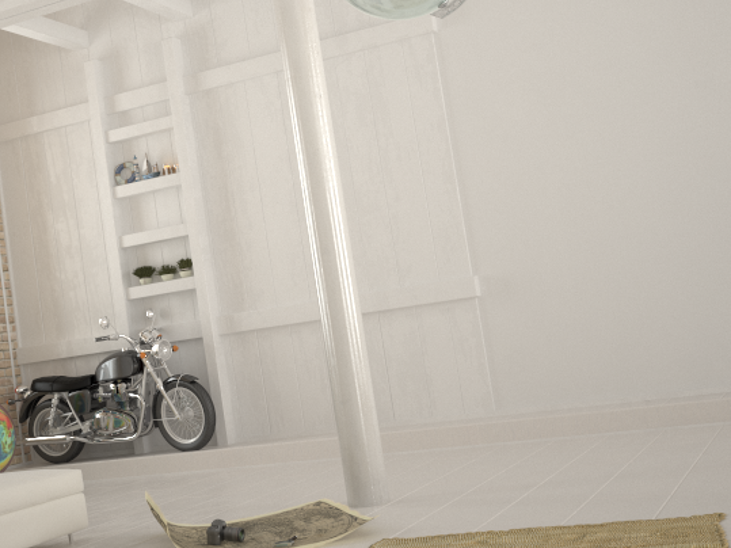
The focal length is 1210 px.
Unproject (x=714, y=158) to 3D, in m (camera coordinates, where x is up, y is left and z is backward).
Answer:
(0.88, -2.59, -9.56)

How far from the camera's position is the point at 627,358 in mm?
9777

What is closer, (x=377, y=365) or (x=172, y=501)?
(x=172, y=501)

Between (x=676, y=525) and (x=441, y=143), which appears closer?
(x=676, y=525)

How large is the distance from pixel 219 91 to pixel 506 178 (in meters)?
2.76

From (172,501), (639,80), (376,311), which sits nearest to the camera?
(172,501)

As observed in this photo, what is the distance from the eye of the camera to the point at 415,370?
407 inches

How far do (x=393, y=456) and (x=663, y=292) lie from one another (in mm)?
2418

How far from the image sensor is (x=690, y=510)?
219 inches

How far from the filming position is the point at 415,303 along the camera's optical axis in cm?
1026

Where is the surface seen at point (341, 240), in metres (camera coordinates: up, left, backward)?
(0.19, 0.15, -7.02)

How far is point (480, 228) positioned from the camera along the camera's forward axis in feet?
33.3

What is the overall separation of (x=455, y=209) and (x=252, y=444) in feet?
8.62

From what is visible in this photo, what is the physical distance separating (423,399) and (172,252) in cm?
270

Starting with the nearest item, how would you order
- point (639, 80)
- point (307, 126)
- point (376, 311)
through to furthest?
1. point (307, 126)
2. point (639, 80)
3. point (376, 311)

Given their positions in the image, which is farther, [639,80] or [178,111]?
[178,111]

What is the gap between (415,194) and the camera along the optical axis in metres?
10.3

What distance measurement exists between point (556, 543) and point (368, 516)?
5.39 ft

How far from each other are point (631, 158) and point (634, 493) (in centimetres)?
409

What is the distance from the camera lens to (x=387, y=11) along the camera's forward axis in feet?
12.6

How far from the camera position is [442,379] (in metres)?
10.2

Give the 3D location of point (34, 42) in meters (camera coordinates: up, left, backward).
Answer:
(2.30, 3.28, -11.65)

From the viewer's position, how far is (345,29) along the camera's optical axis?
1054 centimetres
